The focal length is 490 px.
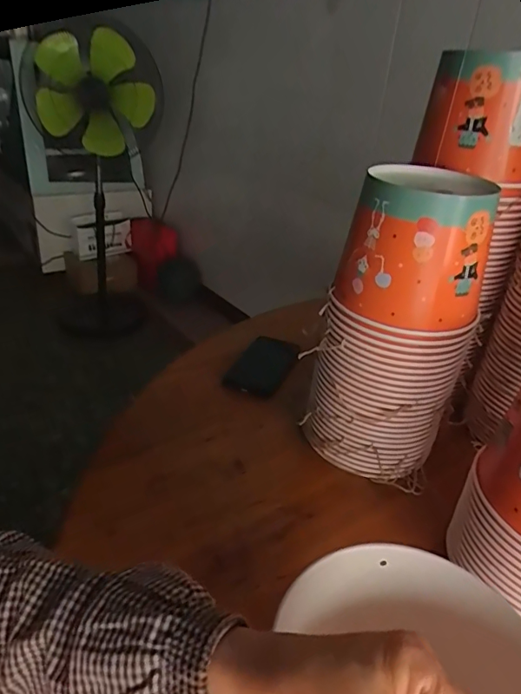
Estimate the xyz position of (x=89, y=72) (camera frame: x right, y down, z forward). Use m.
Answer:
(-0.445, -0.713, 1.279)

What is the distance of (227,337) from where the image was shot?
0.857m

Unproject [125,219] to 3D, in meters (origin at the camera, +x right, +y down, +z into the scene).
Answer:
(-0.740, -0.702, 2.700)

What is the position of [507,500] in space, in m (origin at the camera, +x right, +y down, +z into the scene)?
(0.207, 0.129, 0.413)

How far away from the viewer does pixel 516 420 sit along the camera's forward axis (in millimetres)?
425

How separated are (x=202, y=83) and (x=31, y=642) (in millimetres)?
2138

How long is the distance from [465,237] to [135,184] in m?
2.397

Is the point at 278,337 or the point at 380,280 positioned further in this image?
the point at 278,337

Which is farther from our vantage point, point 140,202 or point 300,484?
point 140,202

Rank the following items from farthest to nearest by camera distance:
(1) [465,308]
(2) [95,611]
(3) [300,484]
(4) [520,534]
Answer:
1. (3) [300,484]
2. (1) [465,308]
3. (4) [520,534]
4. (2) [95,611]

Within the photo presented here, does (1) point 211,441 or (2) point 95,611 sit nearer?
(2) point 95,611

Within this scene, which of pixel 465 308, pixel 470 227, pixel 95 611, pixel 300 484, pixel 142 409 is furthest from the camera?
pixel 142 409

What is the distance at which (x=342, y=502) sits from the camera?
1.805 ft

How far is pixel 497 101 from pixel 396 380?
1.051 feet

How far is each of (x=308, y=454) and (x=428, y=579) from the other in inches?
11.29

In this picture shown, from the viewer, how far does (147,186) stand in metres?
2.608

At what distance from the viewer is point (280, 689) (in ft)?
0.674

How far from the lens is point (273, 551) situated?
0.486 metres

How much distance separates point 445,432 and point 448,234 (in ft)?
1.011

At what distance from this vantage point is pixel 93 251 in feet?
8.893

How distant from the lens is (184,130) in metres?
2.075

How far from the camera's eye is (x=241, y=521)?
1.680ft

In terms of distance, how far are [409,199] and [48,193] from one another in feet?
8.327
